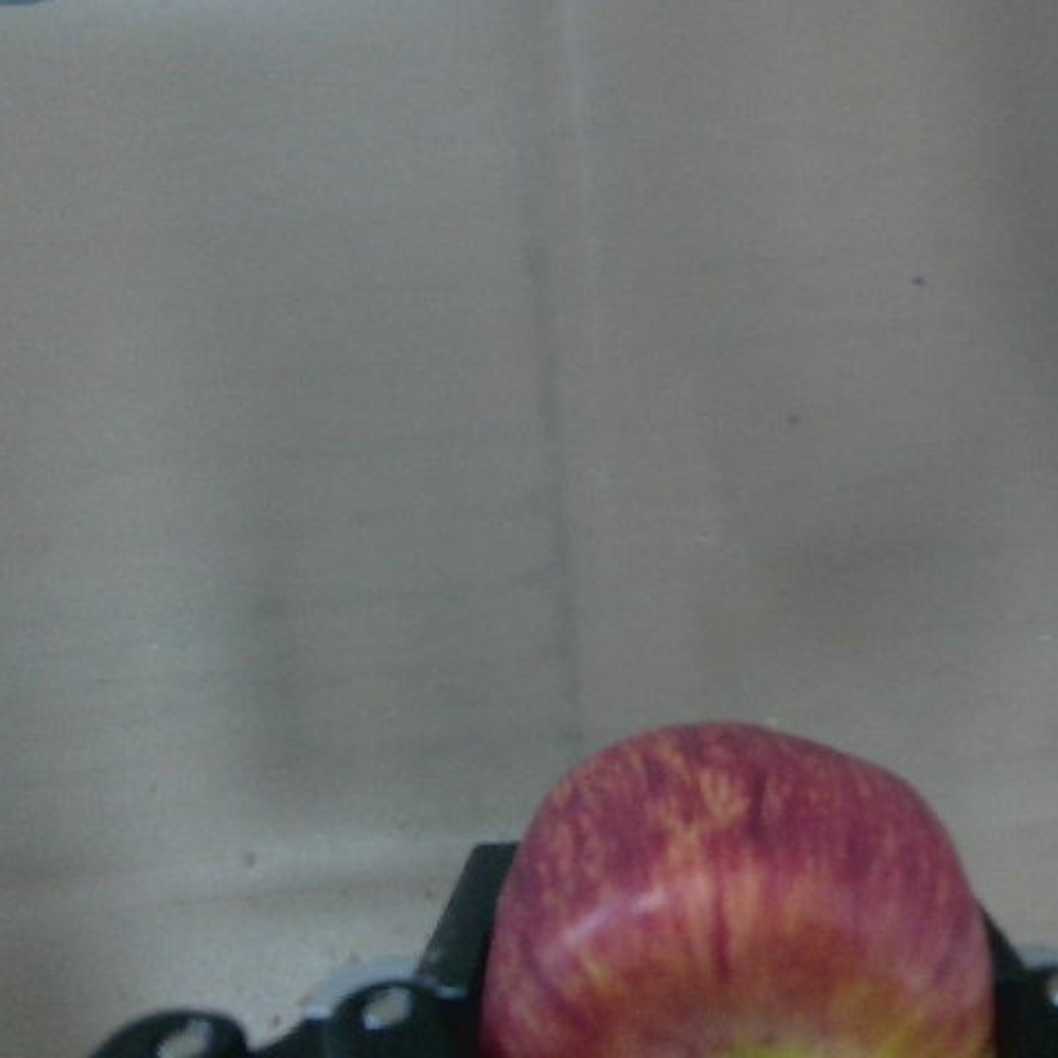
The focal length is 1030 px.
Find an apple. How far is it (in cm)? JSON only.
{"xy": [730, 890], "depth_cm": 10.7}
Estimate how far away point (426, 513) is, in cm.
25.9
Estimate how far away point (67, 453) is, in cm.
25.8
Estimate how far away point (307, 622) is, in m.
0.259
